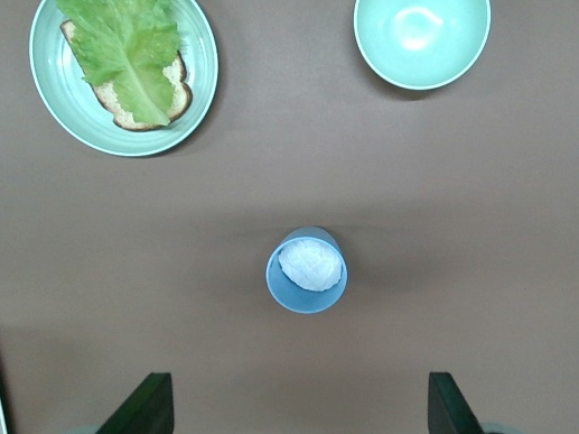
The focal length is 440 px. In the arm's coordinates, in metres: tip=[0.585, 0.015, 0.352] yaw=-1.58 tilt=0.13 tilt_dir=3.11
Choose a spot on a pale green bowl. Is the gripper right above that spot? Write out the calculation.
Pale green bowl: pixel (421, 16)
Where the gripper would land: (321, 205)
Offset right in the image: about 0.114 m
Offset up in the image: about 0.205 m
Image right, in the arm's axes = (cos(yaw), sin(yaw)) = (cos(-1.58), sin(-1.58)) = (-0.009, -1.000)
Image up, in the arm's axes = (-sin(yaw), cos(yaw)) = (1.000, -0.009)
Move = offset right * image right + offset up * image up = 0.114 * (-0.009, -1.000) + 0.205 * (1.000, -0.009) = (0.204, -0.116) m
Target = tip + move = (0.585, 0.015) + (0.204, -0.116) = (0.789, -0.101) m
Distance to move = sqrt(0.204^2 + (-0.116)^2) = 0.235 m
Lined up (within 0.02 m)? 0.235 >= 0.02, so no
